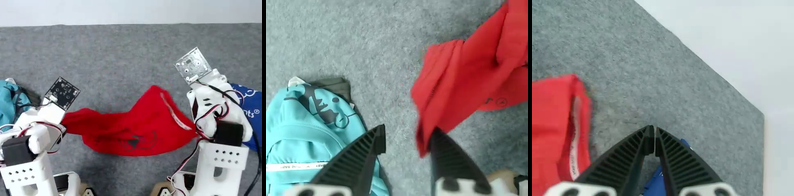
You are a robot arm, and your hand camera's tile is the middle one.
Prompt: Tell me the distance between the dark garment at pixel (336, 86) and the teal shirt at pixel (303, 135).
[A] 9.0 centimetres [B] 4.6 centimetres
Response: A

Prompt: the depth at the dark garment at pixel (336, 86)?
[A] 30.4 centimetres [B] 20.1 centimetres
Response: A

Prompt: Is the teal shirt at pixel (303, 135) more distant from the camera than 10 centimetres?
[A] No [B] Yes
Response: B

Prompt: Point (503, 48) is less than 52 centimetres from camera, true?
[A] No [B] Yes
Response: B

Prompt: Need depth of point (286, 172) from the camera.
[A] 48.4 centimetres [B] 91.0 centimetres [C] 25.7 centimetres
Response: C

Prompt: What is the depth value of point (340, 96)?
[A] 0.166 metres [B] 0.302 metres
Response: B

